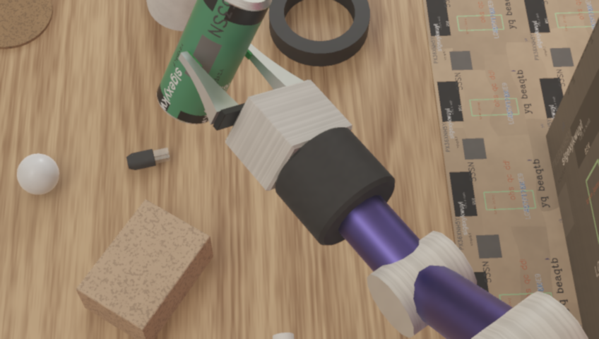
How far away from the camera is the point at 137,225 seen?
0.921 metres

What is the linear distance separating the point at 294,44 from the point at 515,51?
95.6cm

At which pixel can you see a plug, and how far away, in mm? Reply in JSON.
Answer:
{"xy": [147, 158], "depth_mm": 993}

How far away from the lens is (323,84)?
1054mm

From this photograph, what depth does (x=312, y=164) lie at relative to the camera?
28.77 inches

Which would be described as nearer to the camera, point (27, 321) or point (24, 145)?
point (27, 321)

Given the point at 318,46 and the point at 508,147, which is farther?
the point at 508,147

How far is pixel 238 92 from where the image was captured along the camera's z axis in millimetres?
1048

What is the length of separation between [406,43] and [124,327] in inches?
16.83

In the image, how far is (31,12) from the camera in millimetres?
1089

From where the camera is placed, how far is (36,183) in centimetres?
95.8

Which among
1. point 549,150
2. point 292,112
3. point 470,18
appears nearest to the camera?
point 292,112

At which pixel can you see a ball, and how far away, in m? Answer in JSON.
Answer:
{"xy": [37, 174], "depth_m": 0.956}

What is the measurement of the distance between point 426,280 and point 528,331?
0.367 feet

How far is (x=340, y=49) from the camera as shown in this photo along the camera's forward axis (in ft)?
3.433

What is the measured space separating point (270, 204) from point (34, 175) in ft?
0.744

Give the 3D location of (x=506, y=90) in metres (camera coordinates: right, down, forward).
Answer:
(0.383, -0.147, 1.863)

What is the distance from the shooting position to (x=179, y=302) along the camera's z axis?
0.932 meters

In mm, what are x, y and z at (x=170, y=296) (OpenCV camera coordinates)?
(-115, 113, 898)
